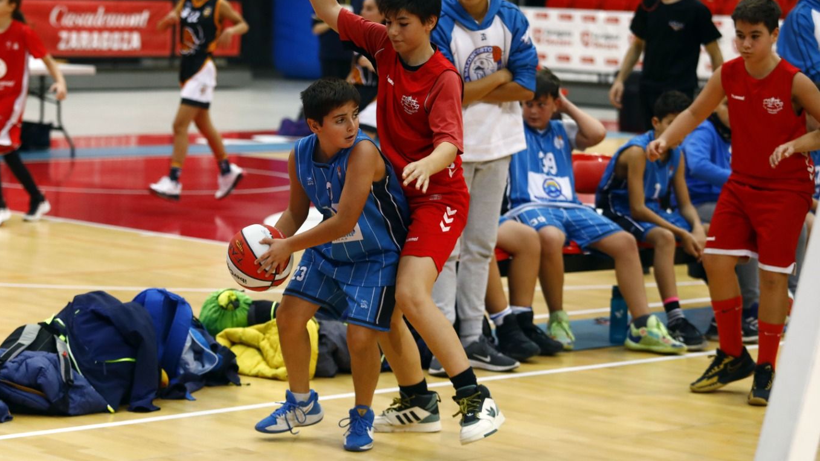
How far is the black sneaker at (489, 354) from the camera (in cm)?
664.1
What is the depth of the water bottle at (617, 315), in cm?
745.7
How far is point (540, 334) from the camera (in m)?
7.051
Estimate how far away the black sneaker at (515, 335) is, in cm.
689.5
